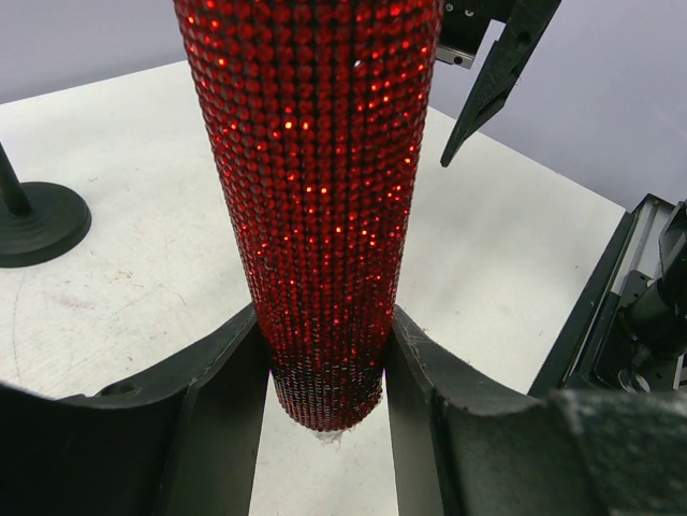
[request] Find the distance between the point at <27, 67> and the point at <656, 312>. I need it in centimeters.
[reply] 80.0 centimeters.
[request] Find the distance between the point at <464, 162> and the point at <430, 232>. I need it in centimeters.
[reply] 18.4 centimeters.
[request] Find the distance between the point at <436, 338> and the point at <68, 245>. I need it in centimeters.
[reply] 36.5 centimeters.
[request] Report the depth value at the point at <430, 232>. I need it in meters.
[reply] 0.512 meters.
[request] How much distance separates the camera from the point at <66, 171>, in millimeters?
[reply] 475 millimeters.
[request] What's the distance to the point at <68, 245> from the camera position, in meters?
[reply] 0.401 meters.
